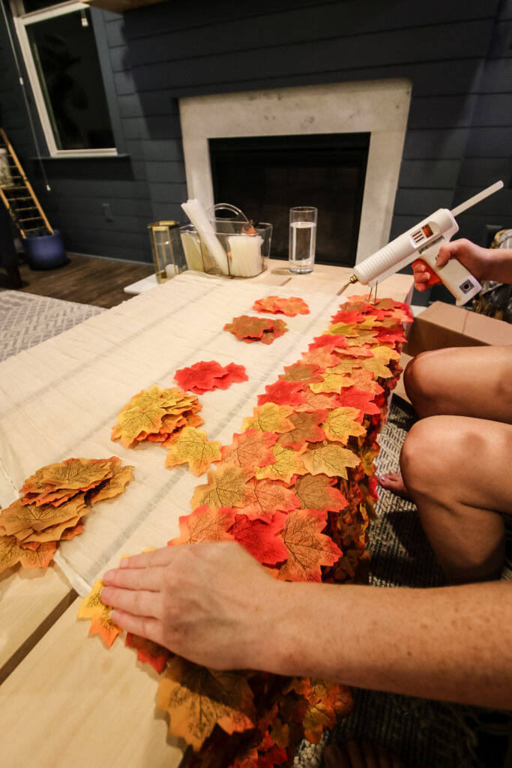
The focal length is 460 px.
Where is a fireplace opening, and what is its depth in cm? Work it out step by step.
Location: (295, 185)
Opposite edges: (210, 154), (360, 208)
Size in pixels = sqrt((360 - 210)^2 + (208 - 154)^2) = 159 px
True size: about 103.1 cm
Depth = focal length * true size / size in pixels = 460 * 103.1 / 159 = 298.3 cm
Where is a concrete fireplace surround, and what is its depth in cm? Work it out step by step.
Location: (309, 119)
Opposite edges: (182, 119), (401, 149)
Size in pixels = sqrt((401 - 182)^2 + (149 - 119)^2) = 221 px
True size: about 126.1 cm
Depth = focal length * true size / size in pixels = 460 * 126.1 / 221 = 262.5 cm
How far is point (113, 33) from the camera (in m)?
3.018
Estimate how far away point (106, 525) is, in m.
0.842
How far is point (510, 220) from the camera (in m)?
2.384
